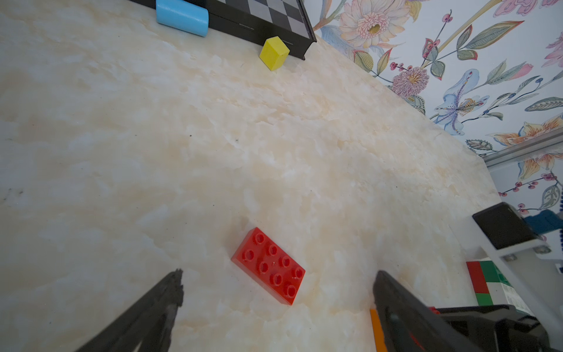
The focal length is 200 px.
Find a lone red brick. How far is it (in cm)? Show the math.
Location: (269, 265)
Endpoints: (242, 242), (298, 290)
Size in the image = √((298 - 242)² + (290 - 242)²) = 74 px
Real size ≈ 6.4 cm
Depth = focal length × real size / size in the image = 200 × 6.4 / 74 = 17.3 cm
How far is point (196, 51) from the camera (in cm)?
25.6
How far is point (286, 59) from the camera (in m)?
0.347
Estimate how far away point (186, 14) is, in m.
0.240
